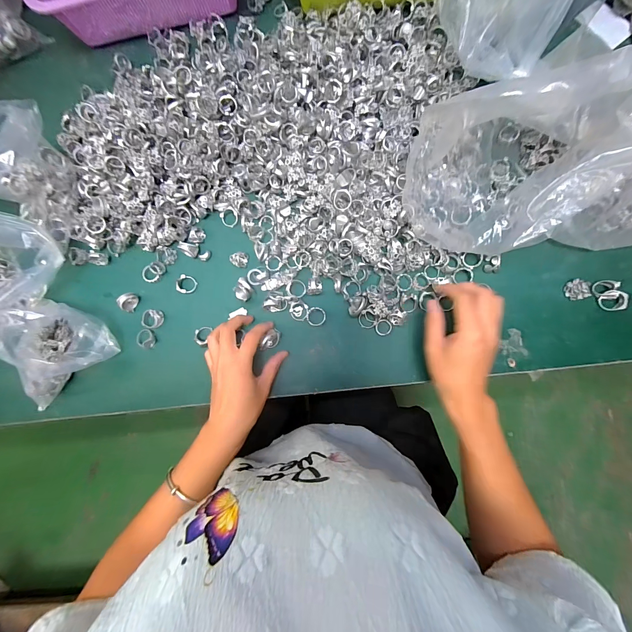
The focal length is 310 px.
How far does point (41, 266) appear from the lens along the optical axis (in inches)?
15.00

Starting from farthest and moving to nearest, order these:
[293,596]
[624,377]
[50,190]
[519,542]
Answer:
[624,377]
[50,190]
[519,542]
[293,596]

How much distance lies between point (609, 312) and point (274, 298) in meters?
0.412

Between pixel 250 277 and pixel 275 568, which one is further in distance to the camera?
pixel 250 277

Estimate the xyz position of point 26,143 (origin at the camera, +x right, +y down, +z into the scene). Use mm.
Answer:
(-335, -200, 353)

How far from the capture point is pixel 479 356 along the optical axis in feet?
0.975

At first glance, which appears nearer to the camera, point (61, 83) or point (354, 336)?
point (354, 336)

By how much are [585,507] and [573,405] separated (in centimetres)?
34.6

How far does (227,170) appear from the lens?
40.8cm

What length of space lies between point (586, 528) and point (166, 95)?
162.7 cm

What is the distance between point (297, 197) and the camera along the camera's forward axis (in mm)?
407

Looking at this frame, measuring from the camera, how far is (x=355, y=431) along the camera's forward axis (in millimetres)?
421

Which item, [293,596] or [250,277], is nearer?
[293,596]

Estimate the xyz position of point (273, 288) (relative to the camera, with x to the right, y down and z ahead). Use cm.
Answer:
(-5.6, -3.6, 39.9)

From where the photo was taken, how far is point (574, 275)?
1.268ft

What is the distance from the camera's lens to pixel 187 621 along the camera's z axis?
16.2 centimetres

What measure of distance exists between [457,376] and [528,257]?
0.206m

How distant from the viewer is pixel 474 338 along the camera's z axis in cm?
29.4

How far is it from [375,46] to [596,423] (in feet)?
4.229

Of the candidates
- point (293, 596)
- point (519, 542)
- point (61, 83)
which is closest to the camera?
point (293, 596)

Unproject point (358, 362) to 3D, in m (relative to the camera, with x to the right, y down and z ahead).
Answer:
(0.053, 0.058, 0.379)

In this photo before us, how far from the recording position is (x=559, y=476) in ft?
3.450

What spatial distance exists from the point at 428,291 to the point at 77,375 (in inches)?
18.38
